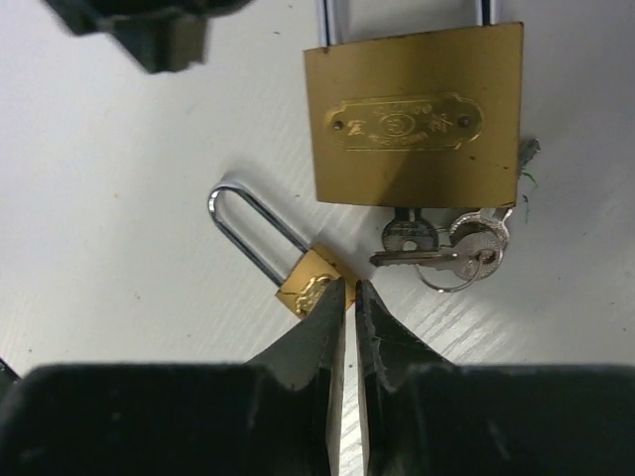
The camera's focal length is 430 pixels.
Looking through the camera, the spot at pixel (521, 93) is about 112 millimeters away.
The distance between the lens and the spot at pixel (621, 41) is 107 millimeters.
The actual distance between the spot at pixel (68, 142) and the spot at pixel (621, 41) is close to 227 millimeters.
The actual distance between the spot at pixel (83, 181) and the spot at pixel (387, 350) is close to 192 millimeters.
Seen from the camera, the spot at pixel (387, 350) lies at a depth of 84 millimeters.
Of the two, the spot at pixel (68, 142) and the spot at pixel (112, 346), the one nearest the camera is the spot at pixel (68, 142).
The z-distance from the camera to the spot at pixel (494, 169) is 120 millimeters.
